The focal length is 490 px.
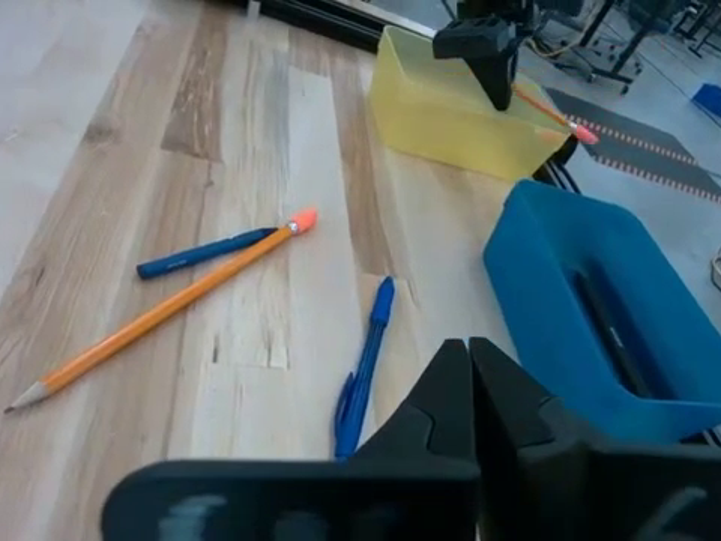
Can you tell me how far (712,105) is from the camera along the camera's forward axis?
5.11 m

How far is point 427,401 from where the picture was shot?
0.238 ft

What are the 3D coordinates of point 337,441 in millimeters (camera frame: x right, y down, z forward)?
(-11, 81, 233)

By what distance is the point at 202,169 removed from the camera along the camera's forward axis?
0.34 m

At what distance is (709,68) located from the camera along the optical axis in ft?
18.39

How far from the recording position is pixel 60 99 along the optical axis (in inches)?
13.29

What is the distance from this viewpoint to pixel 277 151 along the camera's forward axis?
385 millimetres

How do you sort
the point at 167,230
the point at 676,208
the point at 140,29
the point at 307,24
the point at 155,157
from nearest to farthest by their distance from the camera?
the point at 167,230 < the point at 155,157 < the point at 140,29 < the point at 307,24 < the point at 676,208

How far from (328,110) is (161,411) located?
322mm

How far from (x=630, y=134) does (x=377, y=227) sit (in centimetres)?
398.9

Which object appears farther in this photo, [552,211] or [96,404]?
[552,211]

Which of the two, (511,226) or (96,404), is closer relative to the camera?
(96,404)

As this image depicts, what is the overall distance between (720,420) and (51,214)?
0.40 metres

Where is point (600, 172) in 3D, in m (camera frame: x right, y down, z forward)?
(1.478, -0.608, 2.877)

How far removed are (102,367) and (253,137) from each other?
0.721 ft

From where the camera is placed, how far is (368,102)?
498 mm

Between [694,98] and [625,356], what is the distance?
21.146 ft

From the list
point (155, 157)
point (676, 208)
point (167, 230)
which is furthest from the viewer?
point (676, 208)

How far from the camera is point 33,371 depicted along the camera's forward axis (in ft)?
0.70

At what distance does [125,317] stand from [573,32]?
515.4cm

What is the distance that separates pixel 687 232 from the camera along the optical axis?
2.73m

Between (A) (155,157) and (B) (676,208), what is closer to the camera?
(A) (155,157)

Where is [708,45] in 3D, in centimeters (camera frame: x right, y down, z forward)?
(440.7, -285.7, 576.4)
